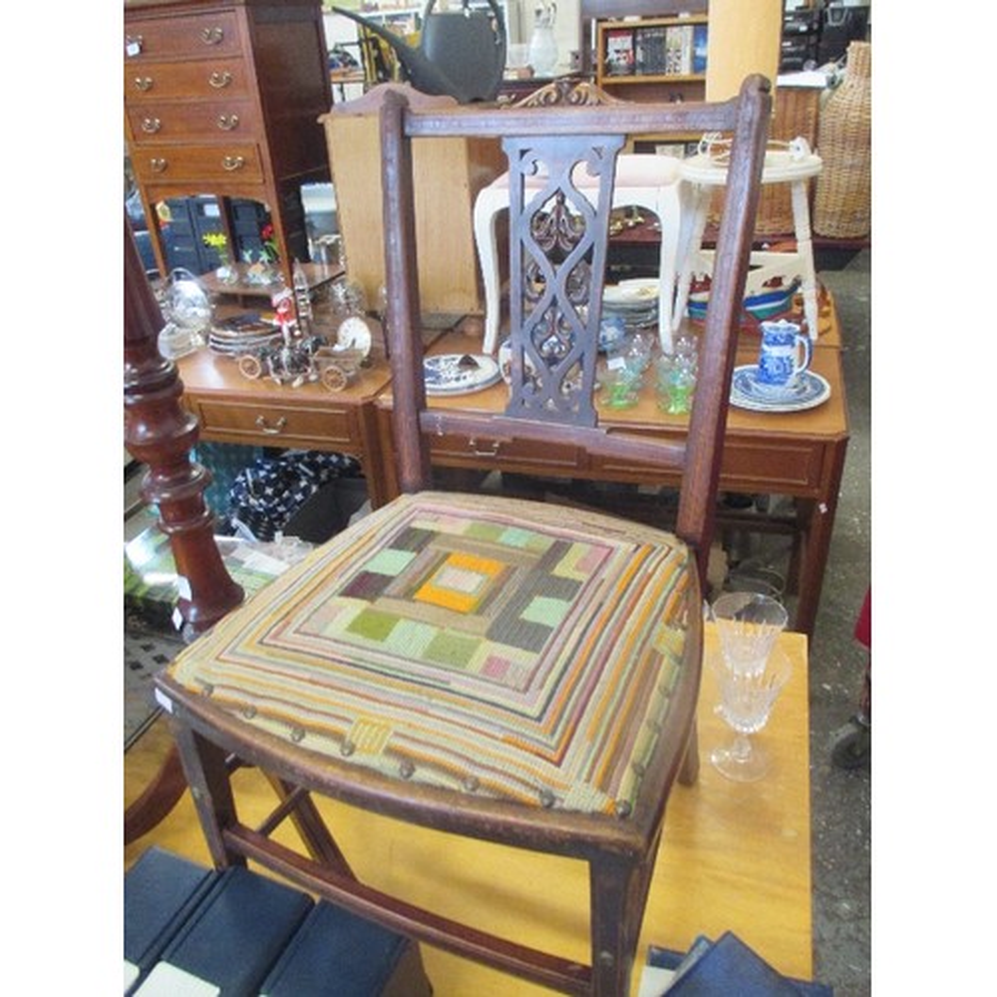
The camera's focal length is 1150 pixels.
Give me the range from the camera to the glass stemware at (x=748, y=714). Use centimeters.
About 122.8 cm
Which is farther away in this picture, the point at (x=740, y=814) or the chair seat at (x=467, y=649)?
The point at (x=740, y=814)
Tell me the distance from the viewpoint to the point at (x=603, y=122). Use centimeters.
About 103.5 cm
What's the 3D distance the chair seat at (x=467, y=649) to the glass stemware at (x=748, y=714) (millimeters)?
About 418 mm
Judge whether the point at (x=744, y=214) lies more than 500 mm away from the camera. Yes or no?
Yes
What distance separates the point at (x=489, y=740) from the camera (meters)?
About 0.896 m
